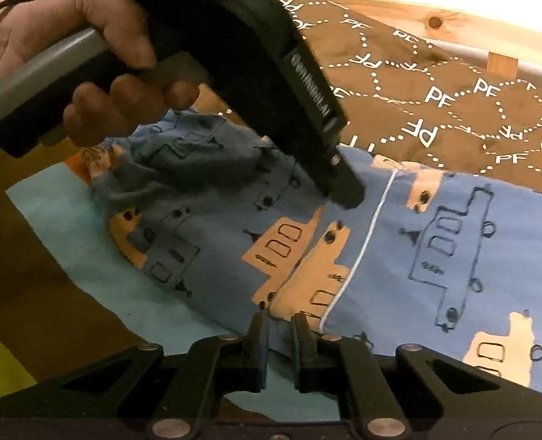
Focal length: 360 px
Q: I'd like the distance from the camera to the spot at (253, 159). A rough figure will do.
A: That's 29 centimeters.
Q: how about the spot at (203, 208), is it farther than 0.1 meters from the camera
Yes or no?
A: yes
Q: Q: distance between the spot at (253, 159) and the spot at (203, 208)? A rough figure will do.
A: I get 6 centimeters.
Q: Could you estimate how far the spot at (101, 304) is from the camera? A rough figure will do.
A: Around 21 centimeters.
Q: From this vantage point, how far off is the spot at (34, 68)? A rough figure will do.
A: Estimated at 14 centimeters.
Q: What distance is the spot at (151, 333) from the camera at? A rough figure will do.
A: Estimated at 20 centimeters.
